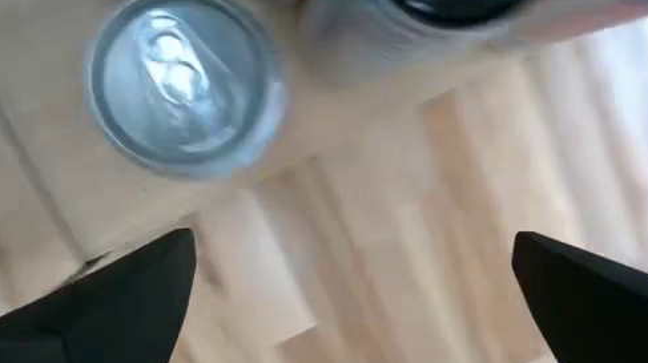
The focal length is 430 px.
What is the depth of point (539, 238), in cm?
9.9
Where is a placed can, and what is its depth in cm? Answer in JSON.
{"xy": [185, 84], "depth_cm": 13.1}
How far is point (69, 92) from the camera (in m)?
0.236
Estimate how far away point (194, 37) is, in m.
0.131
